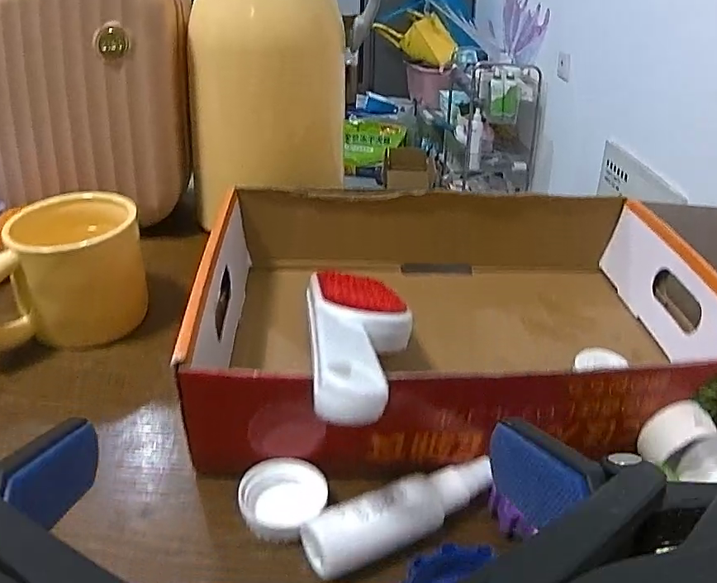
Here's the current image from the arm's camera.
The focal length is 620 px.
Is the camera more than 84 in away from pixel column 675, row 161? no
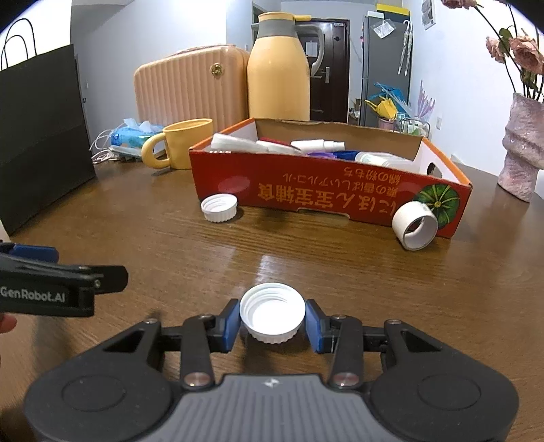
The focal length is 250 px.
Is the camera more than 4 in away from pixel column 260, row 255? yes
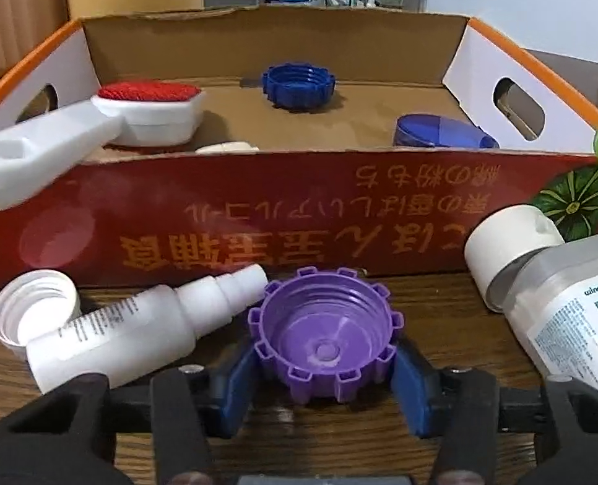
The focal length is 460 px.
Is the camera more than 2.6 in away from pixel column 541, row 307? yes
